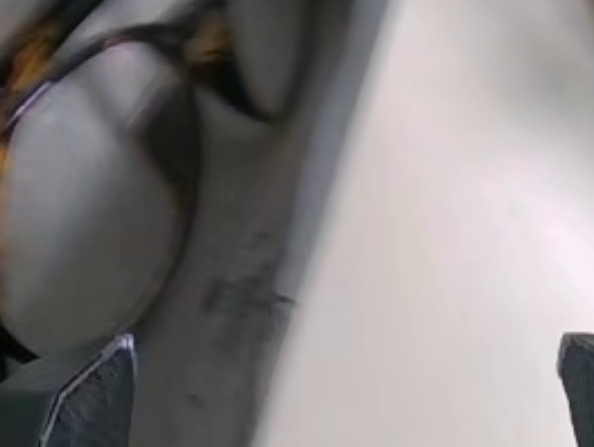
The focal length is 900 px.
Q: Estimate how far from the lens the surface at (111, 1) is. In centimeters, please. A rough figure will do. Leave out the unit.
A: 16
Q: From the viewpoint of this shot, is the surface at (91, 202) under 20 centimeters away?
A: Yep
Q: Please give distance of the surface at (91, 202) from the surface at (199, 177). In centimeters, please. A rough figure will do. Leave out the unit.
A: 2
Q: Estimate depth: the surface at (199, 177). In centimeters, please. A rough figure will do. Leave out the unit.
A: 16
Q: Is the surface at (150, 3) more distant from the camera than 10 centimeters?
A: Yep
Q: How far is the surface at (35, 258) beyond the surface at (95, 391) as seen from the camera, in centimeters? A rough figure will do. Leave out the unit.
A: 5
